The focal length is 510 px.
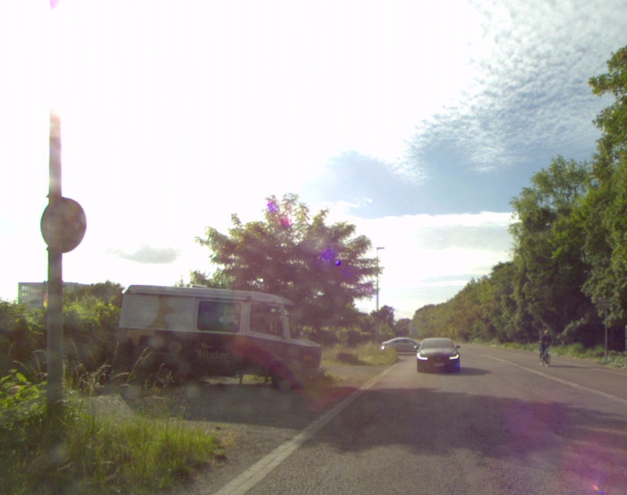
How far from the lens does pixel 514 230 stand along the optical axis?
54.6 meters

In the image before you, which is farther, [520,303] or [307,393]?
[520,303]

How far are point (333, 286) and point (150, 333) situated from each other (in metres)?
5.01

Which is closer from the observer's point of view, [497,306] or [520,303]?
[520,303]

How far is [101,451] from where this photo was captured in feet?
18.5

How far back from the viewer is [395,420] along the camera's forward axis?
9.60m

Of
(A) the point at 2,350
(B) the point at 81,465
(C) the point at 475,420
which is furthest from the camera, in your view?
(A) the point at 2,350

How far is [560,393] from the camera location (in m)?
12.7

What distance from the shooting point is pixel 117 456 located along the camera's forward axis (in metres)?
5.79

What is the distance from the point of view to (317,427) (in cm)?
937

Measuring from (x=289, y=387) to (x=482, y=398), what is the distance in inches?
204

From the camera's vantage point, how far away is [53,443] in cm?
556

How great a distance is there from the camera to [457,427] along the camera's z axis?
337 inches

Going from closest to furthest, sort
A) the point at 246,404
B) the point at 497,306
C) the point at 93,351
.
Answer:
the point at 246,404
the point at 93,351
the point at 497,306

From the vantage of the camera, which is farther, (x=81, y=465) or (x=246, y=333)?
(x=246, y=333)

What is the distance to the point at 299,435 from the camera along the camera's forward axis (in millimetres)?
8555

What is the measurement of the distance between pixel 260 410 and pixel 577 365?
18.2 meters

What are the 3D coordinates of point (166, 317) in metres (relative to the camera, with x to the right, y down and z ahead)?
(-3.72, 1.92, 14.53)

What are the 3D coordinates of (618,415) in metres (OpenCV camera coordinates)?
(6.11, 3.28, 8.74)

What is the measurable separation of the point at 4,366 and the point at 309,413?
22.8 feet

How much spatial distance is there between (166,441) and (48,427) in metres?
1.25

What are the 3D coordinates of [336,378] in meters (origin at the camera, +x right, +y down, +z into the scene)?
(0.86, 4.66, 17.87)

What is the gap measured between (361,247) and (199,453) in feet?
35.5
